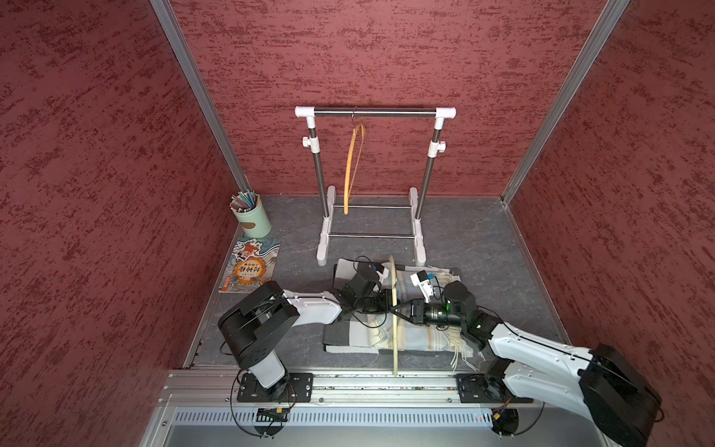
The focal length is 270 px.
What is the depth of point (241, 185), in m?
1.190
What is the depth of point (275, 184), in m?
1.219
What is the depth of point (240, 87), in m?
0.889
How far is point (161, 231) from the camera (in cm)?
73.8
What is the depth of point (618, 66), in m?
0.723
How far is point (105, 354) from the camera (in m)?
0.583
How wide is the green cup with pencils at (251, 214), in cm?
11.4
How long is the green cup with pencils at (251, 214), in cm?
19.3
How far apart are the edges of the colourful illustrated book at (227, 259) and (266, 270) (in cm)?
15.1
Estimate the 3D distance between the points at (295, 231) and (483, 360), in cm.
80.1
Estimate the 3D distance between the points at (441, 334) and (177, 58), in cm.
114.2
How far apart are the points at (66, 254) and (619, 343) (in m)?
1.281
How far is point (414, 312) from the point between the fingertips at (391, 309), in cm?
7.7
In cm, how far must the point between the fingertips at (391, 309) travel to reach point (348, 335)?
17.8
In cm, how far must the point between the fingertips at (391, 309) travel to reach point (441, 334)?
18.9
